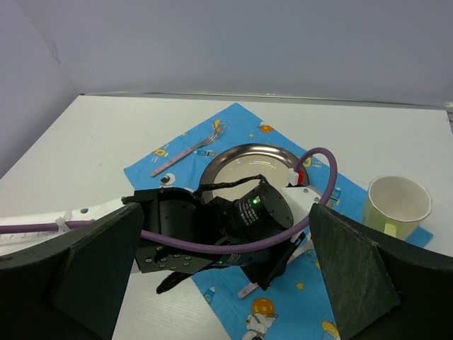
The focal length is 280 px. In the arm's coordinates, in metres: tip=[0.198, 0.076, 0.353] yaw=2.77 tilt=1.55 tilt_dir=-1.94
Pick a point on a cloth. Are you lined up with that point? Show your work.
Cloth: at (293, 309)
Spot straight below the gripper: (267, 332)
Error right in the picture: about 0.042 m
Error up in the picture: about 0.029 m
Picture right, in the arm's axes = (cos(yaw), sin(yaw)) = (cos(2.77), sin(2.77)) = (-0.932, 0.363)
Picture up, in the arm's axes = (-sin(yaw), cos(yaw)) = (-0.363, -0.932)
Move = error right * picture right + error up * picture up = 0.042 * (-0.932, 0.363) + 0.029 * (-0.363, -0.932) = (-0.050, -0.012) m
Target = tip + move = (0.198, 0.076) + (-0.050, -0.012) = (0.148, 0.064) m
Distance to move = sqrt((-0.050)^2 + (-0.012)^2) = 0.051 m
Lined up (within 0.02 m)? 0.051 >= 0.02, so no
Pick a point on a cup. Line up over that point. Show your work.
Cup: at (398, 202)
Spot straight below the gripper: (267, 332)
Error right in the picture: about 0.228 m
Error up in the picture: about 0.164 m
Picture right, in the arm's axes = (cos(yaw), sin(yaw)) = (cos(2.77), sin(2.77)) = (-0.932, 0.363)
Picture up, in the arm's axes = (-sin(yaw), cos(yaw)) = (-0.363, -0.932)
Move = error right * picture right + error up * picture up = 0.228 * (-0.932, 0.363) + 0.164 * (-0.363, -0.932) = (-0.272, -0.070) m
Target = tip + move = (0.198, 0.076) + (-0.272, -0.070) = (-0.074, 0.006) m
Distance to move = sqrt((-0.272)^2 + (-0.070)^2) = 0.281 m
Lined up to begin with (within 0.02 m)? 0.281 >= 0.02, so no
